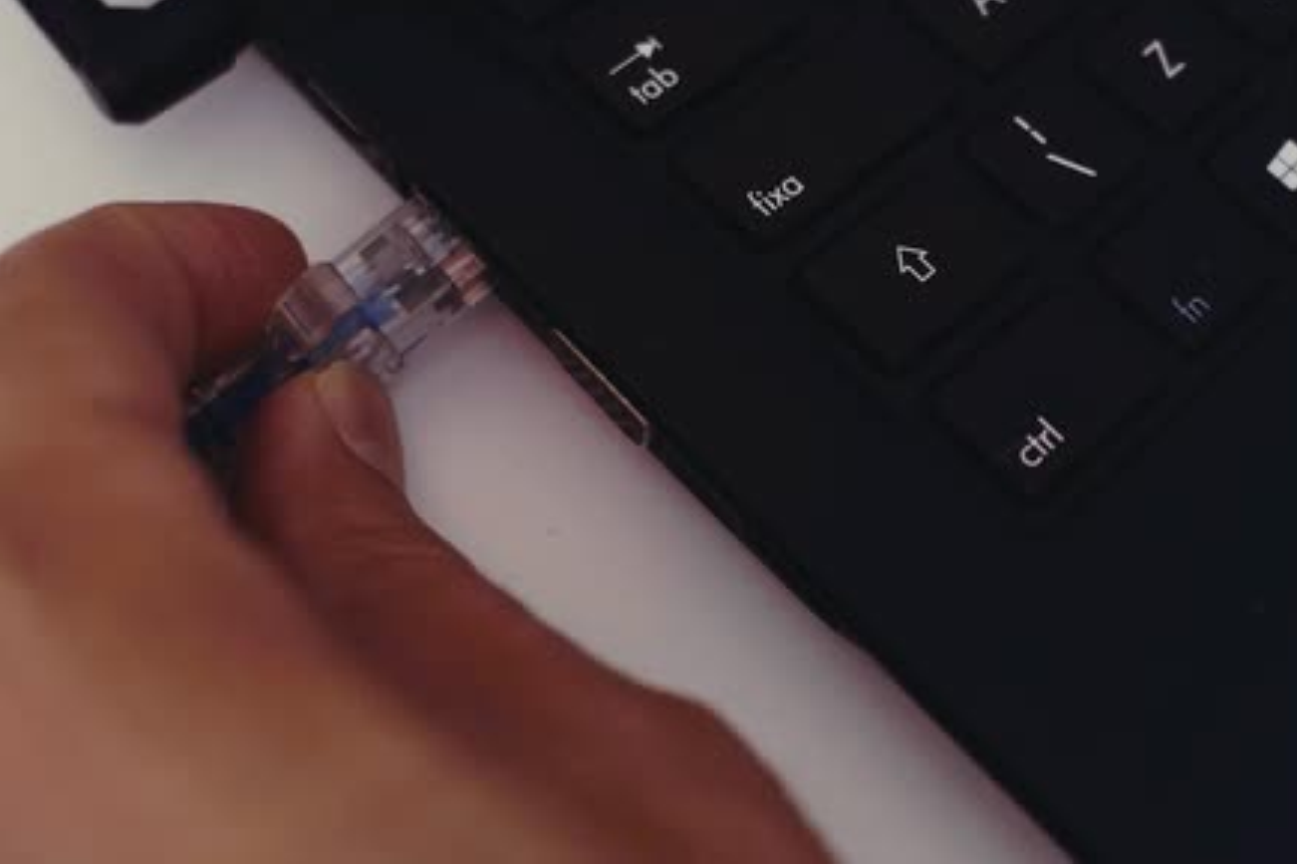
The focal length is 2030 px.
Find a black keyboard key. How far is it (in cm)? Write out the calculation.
Location: (820, 130)
Edge pixels: (712, 201), (930, 52)
Size in the image = sqrt((930 - 712)**2 + (201 - 52)**2) = 264 px
Actual size ~ 2.8 cm
Depth = focal length * actual size / size in the image = 2030 * 2.8 / 264 = 21.5 cm
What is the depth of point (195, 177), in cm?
23.7
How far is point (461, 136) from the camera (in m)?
0.217
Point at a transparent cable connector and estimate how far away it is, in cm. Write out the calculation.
Location: (351, 318)
Edge pixels: (186, 429), (464, 240)
Size in the image = sqrt((464 - 186)**2 + (429 - 240)**2) = 336 px
Actual size ~ 3.6 cm
Depth = focal length * actual size / size in the image = 2030 * 3.6 / 336 = 21.8 cm
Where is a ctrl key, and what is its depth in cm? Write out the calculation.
Location: (1053, 390)
Edge pixels: (975, 446), (1140, 330)
Size in the image = sqrt((1140 - 975)**2 + (446 - 330)**2) = 202 px
Actual size ~ 2.1 cm
Depth = focal length * actual size / size in the image = 2030 * 2.1 / 202 = 21.1 cm
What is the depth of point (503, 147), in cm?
21.6
